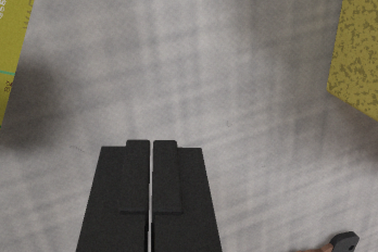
<question>I'd like to know the vertical offset, gripper frame, from my fingers' line to the key. Round it. Don't use digits.</question>
<answer>Ten centimetres down.</answer>
<question>left or right for the key</question>
<answer>Right.</answer>
<question>How far must you still advance to be level with the key? Round it. Don't use digits.</question>
<answer>Six centimetres.</answer>
